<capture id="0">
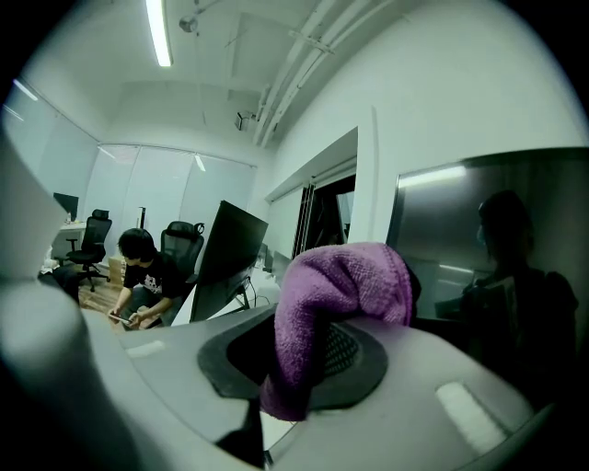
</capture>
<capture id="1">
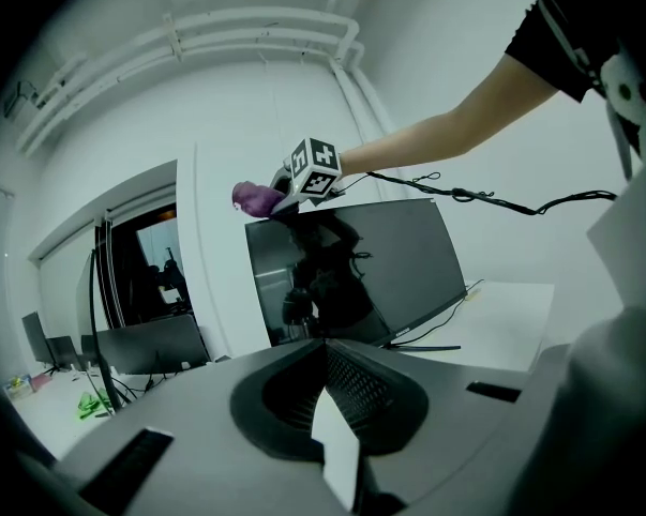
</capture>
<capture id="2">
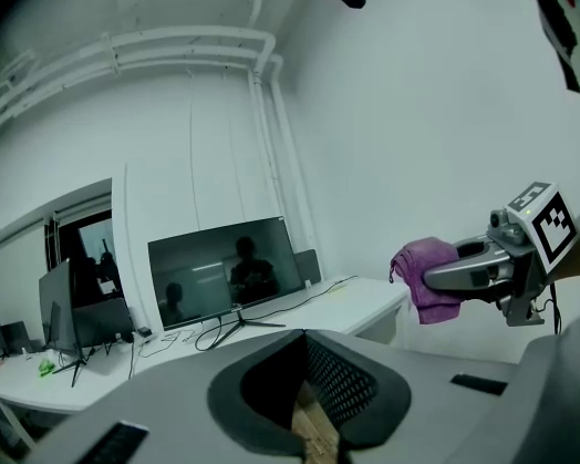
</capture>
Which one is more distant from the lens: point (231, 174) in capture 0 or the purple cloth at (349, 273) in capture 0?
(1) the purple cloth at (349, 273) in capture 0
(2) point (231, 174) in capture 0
(2) point (231, 174) in capture 0
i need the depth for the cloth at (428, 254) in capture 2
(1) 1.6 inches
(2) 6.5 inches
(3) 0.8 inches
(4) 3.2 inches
(2) 6.5 inches
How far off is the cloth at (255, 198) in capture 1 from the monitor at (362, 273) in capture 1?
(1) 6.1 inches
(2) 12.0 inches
(2) 12.0 inches
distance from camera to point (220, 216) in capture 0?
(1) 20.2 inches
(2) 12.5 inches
(2) 12.5 inches
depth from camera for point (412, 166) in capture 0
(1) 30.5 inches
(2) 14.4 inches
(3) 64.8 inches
(2) 14.4 inches
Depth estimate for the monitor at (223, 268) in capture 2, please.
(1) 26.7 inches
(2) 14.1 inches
(1) 26.7 inches
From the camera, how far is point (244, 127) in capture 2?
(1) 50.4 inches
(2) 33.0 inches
(1) 50.4 inches
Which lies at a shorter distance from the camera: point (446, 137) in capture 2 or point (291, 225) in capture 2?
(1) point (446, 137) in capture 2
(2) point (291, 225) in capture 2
(1) point (446, 137) in capture 2
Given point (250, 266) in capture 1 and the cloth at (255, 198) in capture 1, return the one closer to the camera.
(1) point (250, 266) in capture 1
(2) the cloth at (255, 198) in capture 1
(2) the cloth at (255, 198) in capture 1
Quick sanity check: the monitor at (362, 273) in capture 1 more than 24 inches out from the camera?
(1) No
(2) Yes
(1) No
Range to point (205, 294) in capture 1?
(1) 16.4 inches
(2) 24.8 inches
(2) 24.8 inches
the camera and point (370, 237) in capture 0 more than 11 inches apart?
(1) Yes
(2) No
(1) Yes
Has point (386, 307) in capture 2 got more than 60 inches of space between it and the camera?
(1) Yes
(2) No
(2) No
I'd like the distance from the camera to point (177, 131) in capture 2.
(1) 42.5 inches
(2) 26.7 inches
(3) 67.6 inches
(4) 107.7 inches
(1) 42.5 inches
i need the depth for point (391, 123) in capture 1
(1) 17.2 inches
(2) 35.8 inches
(2) 35.8 inches
